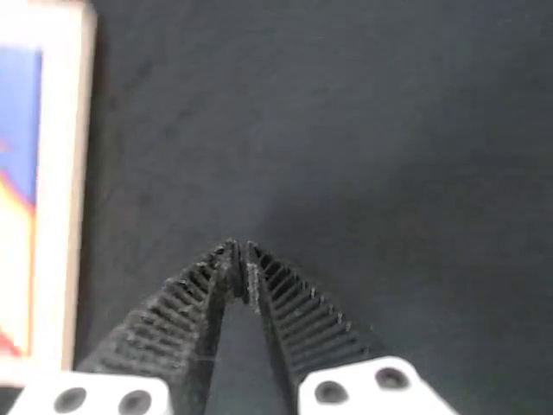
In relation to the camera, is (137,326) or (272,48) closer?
(137,326)

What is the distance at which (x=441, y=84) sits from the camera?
13.0 cm

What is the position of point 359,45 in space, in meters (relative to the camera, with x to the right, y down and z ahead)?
(0.029, -0.051, 0.129)

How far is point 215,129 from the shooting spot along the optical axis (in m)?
0.133

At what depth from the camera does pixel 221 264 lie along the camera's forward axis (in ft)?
0.376

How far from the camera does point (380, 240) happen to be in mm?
137

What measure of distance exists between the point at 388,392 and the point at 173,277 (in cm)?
8.8

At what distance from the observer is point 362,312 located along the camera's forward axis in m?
0.141

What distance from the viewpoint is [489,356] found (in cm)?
14.3

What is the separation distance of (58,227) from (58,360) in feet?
0.157

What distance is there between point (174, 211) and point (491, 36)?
0.120 metres

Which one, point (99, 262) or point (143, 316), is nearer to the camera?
point (143, 316)

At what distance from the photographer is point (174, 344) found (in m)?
0.086

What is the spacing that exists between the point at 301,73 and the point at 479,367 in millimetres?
123

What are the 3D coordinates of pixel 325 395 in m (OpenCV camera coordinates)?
(0.010, 0.037, 0.076)

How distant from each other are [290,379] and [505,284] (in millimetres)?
98

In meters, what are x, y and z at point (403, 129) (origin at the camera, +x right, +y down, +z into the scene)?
(0.044, -0.024, 0.132)

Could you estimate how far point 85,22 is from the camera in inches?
4.99

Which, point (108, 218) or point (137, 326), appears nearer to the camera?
point (137, 326)

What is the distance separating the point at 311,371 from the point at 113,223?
8.9 centimetres

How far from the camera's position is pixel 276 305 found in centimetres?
9.9
